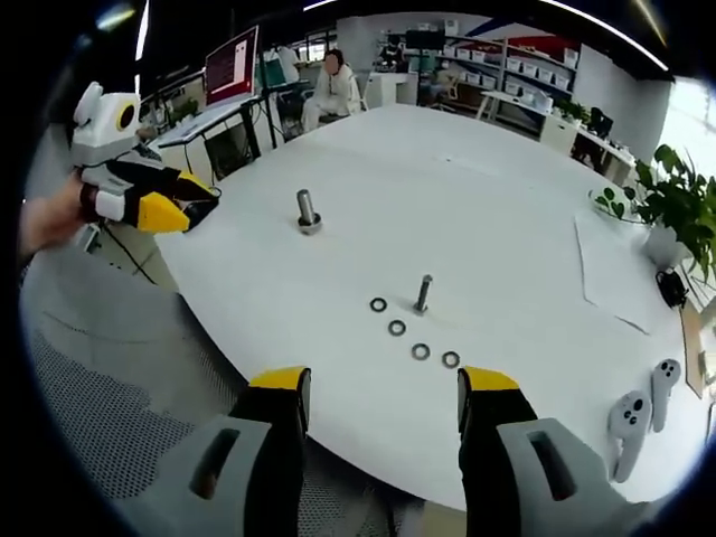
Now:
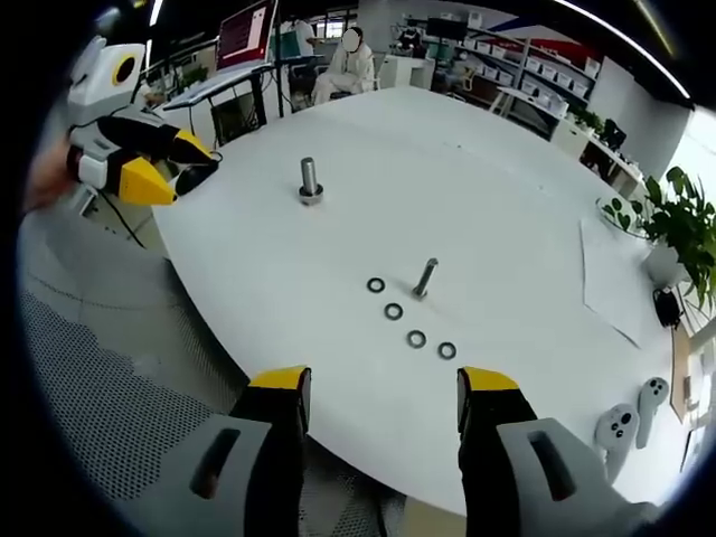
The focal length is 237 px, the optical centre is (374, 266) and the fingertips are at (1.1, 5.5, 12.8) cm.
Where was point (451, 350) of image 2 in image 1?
[454, 358]
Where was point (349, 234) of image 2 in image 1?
[349, 258]
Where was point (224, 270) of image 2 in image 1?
[233, 300]
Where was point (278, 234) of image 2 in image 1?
[281, 264]
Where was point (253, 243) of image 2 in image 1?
[259, 274]
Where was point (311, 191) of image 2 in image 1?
[309, 221]
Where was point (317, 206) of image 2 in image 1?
[316, 235]
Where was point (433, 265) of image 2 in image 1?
[428, 281]
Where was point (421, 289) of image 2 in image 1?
[420, 304]
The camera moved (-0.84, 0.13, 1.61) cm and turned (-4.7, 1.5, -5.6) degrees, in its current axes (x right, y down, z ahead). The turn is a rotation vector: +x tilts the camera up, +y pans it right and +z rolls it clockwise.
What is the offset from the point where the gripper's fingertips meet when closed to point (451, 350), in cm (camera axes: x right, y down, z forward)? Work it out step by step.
Match in image 1: (454, 358)
Lens distortion: small
Corrected for the turn = (454, 358) rotated by (4.7, -1.5, 5.6) degrees = (437, 342)
Shift in x = 437 - 451 = -14 px
Pixels from centre = 437 - 374 = 63 px
Depth = (focal length × move right - pixels from centre × move ahead) / shift = (237 × (-0.84) - 63 × 1.61) / (-14) = (-199.08 - 101.43) / (-14) = -300.51 / (-14) = 21.5 cm
Right of the camera ≈ 7.5 cm
Down from the camera ≈ 8.2 cm
From the fingertips = (right, down, depth) - fingertips = (7.5, 8.2, 21.5) - (1.1, 5.5, 12.8) = (6.4, 2.7, 8.7) cm
If I closed now, would that point be between the fingertips? no
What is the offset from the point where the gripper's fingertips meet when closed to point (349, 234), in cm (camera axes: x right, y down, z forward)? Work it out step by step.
Match in image 1: (349, 258)
Lens distortion: small
Corrected for the turn = (349, 258) rotated by (4.7, -1.5, 5.6) degrees = (344, 236)
Shift in x = 344 - 349 = -5 px, too small to triangulate
Depth ≈ 29.6 cm
Right of the camera = (x - centre x) × depth / focal length = (349 - 374) × 29.6 / 237 = -3.1 cm
Down from the camera = (y - centre y) × depth / focal length = (234 - 266) × 29.6 / 237 = -4.0 cm
From the fingertips = (right, down, depth) - fingertips = (-3.1, -4.0, 29.6) - (1.1, 5.5, 12.8) = (-4.2, -9.5, 16.8) cm
If I closed now, would that point be between the fingertips? no
